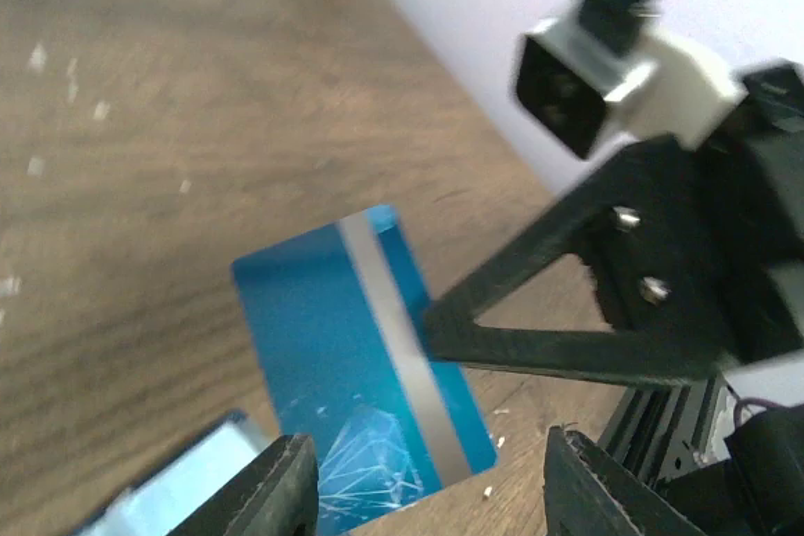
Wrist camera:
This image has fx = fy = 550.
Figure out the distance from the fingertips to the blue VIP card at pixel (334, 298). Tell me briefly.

Something like 78mm.

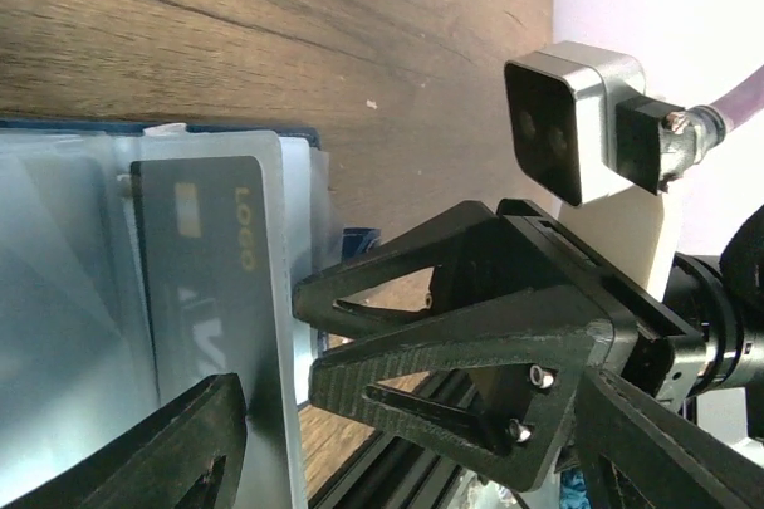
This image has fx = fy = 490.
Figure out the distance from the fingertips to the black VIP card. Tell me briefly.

Something like 58mm.

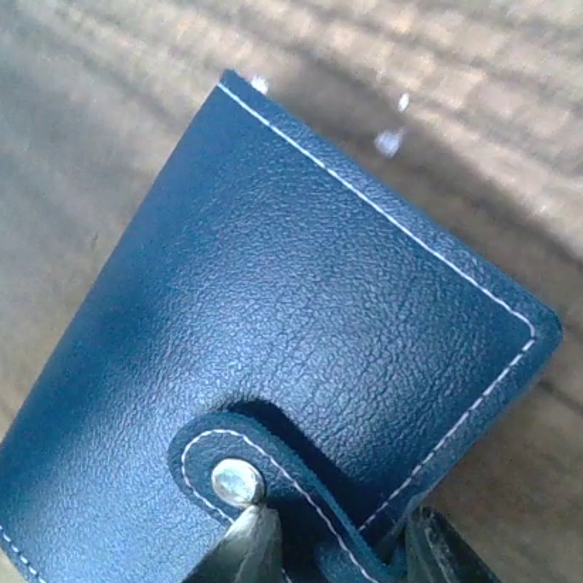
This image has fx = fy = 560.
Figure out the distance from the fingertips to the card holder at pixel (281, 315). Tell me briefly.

Something like 40mm.

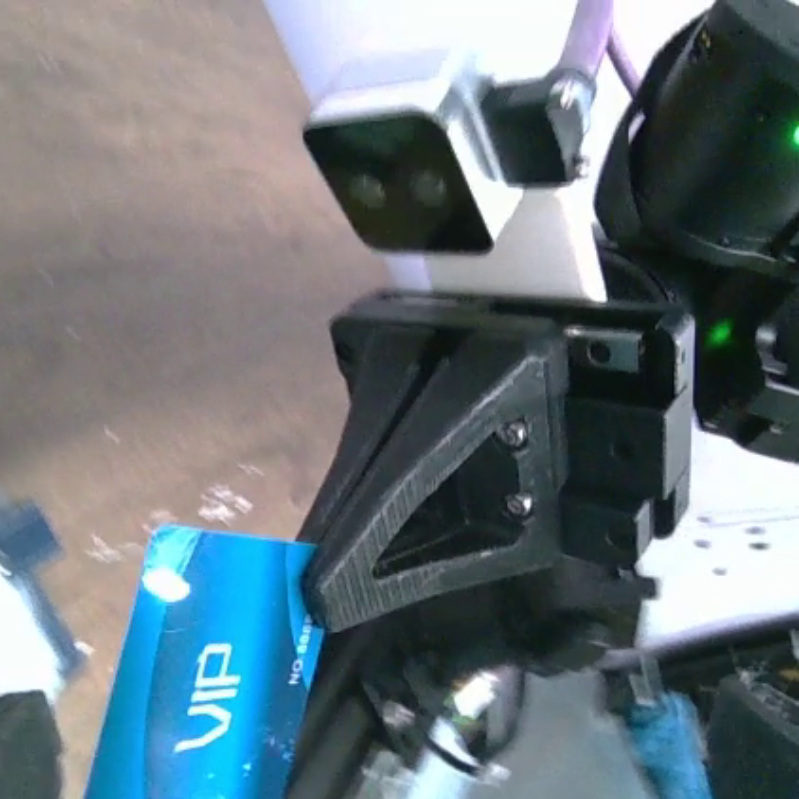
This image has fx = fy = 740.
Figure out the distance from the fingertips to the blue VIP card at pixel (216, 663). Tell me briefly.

Something like 56mm.

